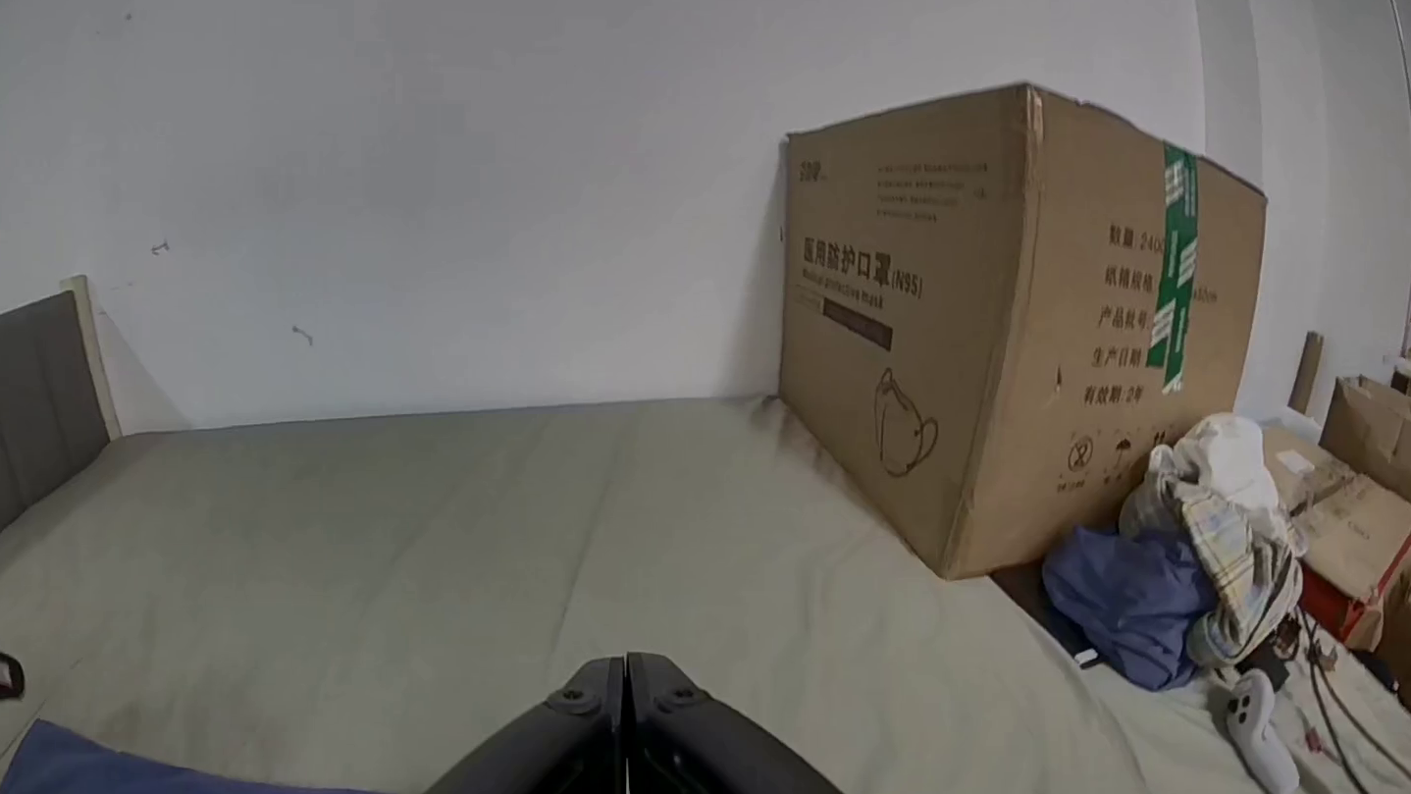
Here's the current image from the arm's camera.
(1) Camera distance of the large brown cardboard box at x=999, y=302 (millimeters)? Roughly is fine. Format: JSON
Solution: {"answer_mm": 432}
